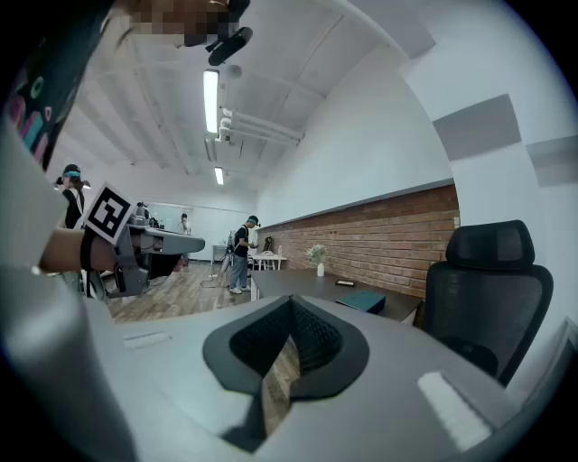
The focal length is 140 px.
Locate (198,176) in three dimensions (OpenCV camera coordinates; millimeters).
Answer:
(-3846, -2179, 4949)

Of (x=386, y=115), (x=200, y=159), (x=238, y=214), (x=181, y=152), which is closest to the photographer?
(x=386, y=115)

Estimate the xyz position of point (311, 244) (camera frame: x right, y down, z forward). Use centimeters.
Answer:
(29.8, 23.3, 180.7)

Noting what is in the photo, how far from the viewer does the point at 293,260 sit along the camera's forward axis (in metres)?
2.248

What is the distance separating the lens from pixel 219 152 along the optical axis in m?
3.012

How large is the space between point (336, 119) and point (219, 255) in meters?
5.451

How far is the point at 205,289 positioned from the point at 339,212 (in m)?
2.747

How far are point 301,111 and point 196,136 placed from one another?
281.2 centimetres

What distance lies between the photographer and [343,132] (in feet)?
3.808

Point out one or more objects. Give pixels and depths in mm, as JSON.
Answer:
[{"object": "teal box", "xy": [361, 300], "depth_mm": 529}]

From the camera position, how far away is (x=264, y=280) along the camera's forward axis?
104.6 centimetres

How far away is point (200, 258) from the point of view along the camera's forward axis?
4794 millimetres

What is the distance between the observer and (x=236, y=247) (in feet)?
8.019

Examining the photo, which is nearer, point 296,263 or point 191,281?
point 296,263

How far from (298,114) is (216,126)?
4.746 feet

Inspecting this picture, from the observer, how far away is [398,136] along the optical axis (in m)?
0.653

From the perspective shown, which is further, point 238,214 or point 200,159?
point 238,214

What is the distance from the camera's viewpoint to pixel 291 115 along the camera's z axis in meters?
1.989
